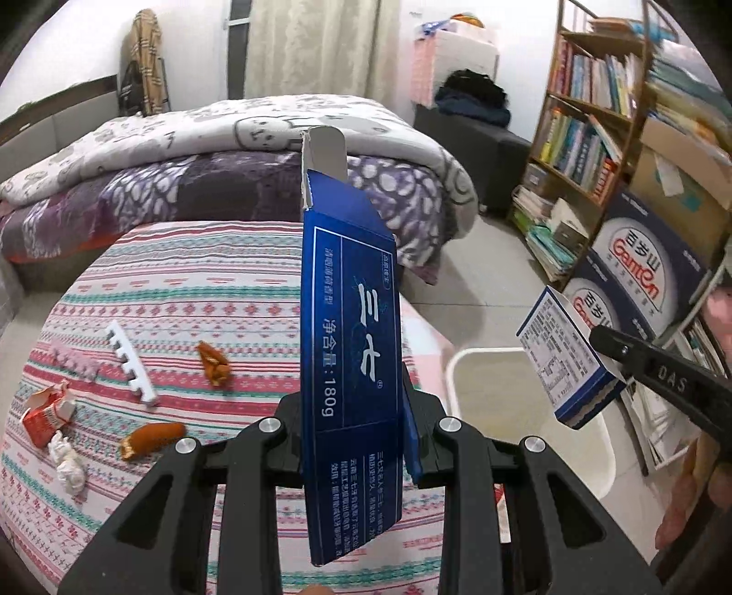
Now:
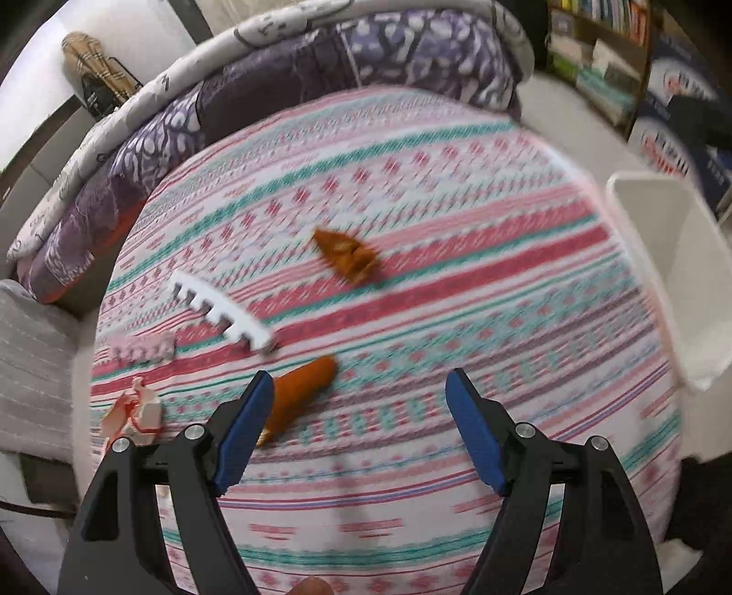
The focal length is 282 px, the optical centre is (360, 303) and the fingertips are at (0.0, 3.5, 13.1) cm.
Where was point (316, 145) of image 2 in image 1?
[238, 268]
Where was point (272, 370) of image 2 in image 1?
[149, 418]
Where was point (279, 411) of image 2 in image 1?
[144, 443]
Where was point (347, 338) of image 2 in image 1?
[197, 417]
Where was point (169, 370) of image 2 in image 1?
[87, 387]
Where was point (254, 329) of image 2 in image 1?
[147, 388]
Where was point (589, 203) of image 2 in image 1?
[411, 377]
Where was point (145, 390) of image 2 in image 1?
[67, 391]
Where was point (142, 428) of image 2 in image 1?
[58, 415]
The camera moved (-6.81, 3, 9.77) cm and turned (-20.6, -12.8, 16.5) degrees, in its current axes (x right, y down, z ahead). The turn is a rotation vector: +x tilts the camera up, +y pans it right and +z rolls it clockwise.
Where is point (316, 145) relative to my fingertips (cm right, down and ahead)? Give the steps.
In image 1: (238, 268)
Lens distortion: too large to triangulate
Depth ≈ 26.5 cm
Right of the camera ≈ -4.7 cm
Down from the camera ≈ -16.8 cm
From the fingertips = (right, down, depth) − fingertips = (-4.7, -16.8, 26.5) − (0.0, 3.5, 13.1) = (-4.7, -20.3, 13.4) cm
If I closed now, would that point be between the fingertips? no
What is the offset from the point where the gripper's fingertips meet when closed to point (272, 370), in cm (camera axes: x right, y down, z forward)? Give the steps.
In image 1: (149, 418)
Lens distortion: too large to triangulate
Depth ≈ 18.5 cm
Right of the camera ≈ -6.1 cm
Down from the camera ≈ 4.7 cm
From the fingertips = (right, down, depth) − fingertips = (-6.1, 4.7, 18.5) − (0.0, 3.5, 13.1) = (-6.1, 1.2, 5.4) cm
If I closed now, would that point be between the fingertips? no
